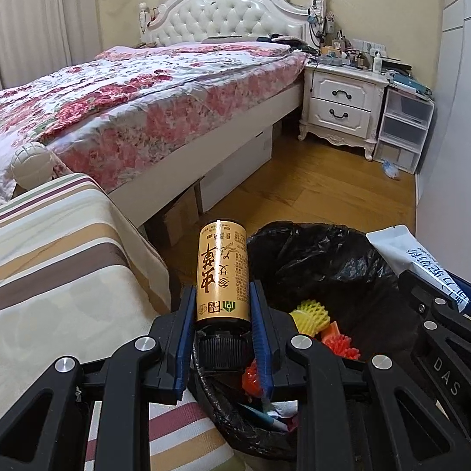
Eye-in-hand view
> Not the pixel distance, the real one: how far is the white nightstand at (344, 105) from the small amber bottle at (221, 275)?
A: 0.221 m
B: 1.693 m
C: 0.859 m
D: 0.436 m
B
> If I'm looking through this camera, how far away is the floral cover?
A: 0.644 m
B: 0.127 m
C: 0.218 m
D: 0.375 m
A
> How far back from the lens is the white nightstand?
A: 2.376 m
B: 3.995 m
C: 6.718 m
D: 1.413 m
D
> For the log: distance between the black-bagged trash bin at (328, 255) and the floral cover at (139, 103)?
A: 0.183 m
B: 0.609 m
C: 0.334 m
B
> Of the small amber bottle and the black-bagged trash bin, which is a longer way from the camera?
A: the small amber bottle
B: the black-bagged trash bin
B
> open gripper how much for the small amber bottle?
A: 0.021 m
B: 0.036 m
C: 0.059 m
A
